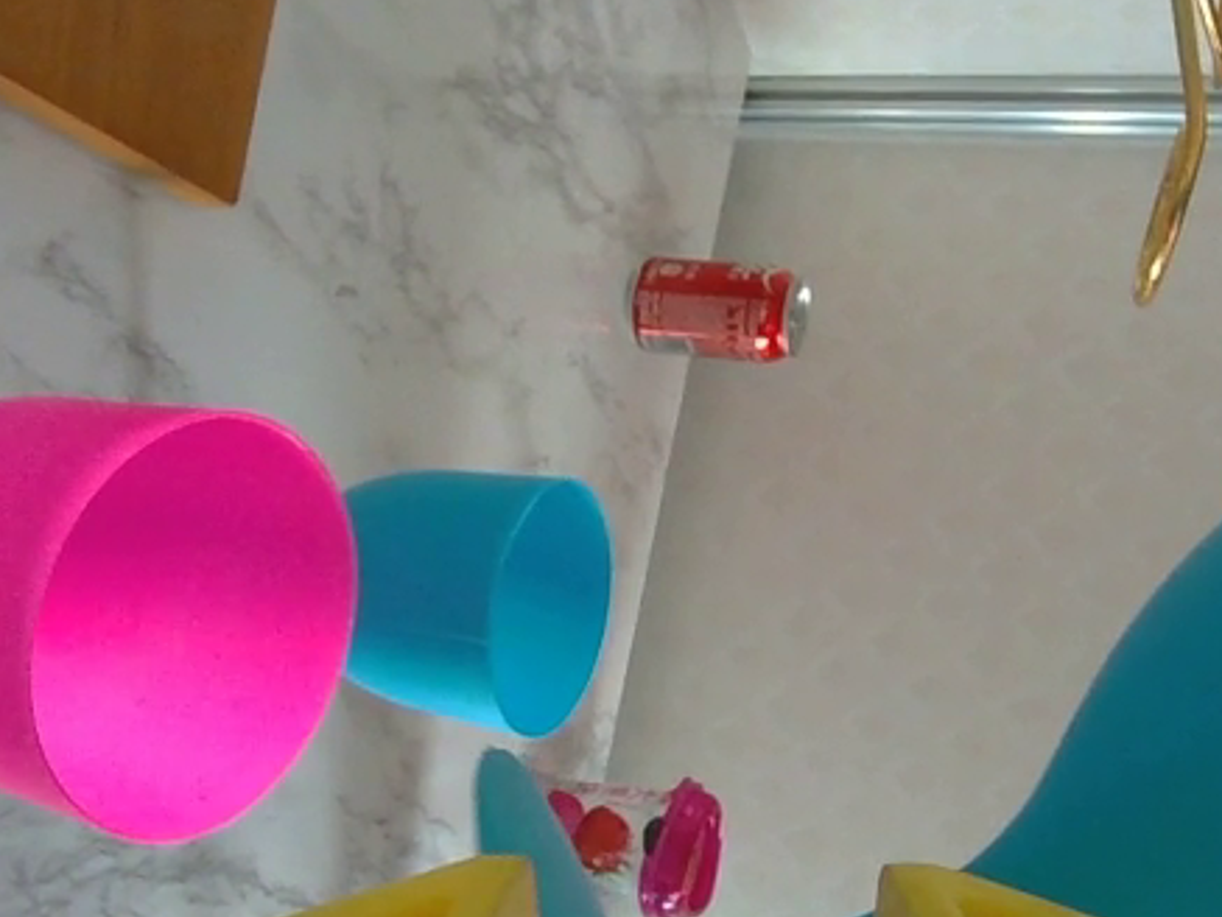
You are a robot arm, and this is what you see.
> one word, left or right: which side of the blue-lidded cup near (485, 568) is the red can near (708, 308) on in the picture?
Right.
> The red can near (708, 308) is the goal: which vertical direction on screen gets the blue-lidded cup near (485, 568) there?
Up.
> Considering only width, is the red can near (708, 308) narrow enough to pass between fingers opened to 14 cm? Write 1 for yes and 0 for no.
1
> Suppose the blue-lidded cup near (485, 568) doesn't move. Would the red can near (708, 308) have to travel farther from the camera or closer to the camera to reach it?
Closer.
